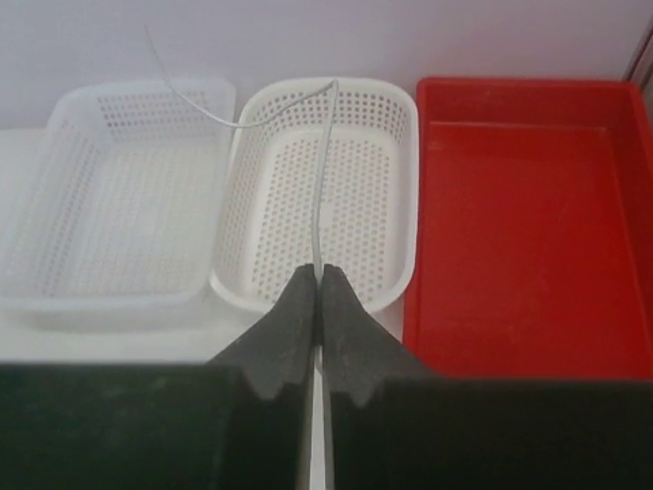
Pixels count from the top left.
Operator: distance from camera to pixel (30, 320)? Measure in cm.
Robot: Approx. 69.0 cm.
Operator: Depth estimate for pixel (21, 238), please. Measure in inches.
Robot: Approx. 25.8 in.
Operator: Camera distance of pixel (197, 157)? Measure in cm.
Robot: Approx. 80.0 cm.
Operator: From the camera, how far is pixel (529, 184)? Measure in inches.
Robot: Approx. 28.4 in.
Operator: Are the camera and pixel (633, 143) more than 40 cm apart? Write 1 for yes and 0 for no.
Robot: 1
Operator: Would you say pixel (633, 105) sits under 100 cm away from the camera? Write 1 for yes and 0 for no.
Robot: 1
